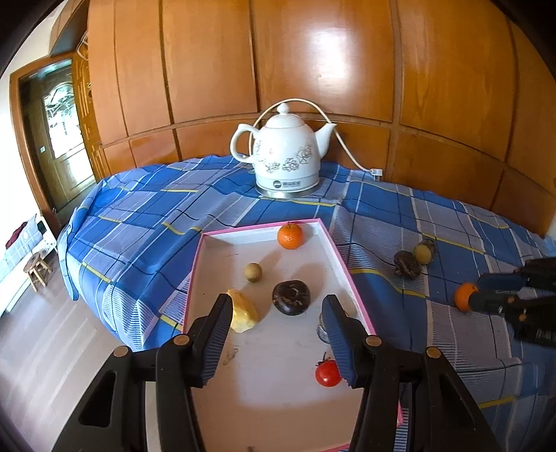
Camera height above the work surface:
221 millimeters
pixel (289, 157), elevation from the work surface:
89 millimeters
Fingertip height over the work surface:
110 millimeters
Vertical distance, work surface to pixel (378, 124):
146 millimeters
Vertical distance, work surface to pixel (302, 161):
78 millimeters
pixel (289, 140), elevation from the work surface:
122 millimeters
